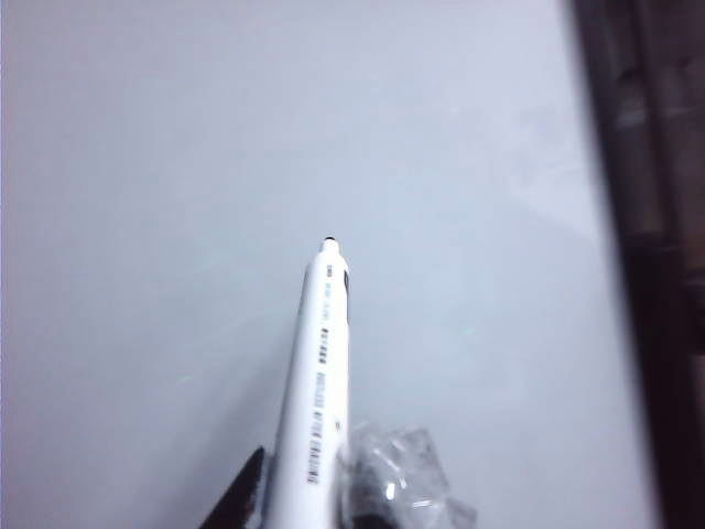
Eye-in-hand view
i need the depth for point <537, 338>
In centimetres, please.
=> Looks like 33.7 centimetres.
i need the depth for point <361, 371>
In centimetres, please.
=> Looks like 35.4 centimetres.
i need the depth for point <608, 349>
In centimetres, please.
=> Looks like 33.0 centimetres.
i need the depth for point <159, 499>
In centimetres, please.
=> Looks like 33.9 centimetres.
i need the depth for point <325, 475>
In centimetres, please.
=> Looks like 8.4 centimetres.
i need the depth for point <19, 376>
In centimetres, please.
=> Looks like 33.7 centimetres.
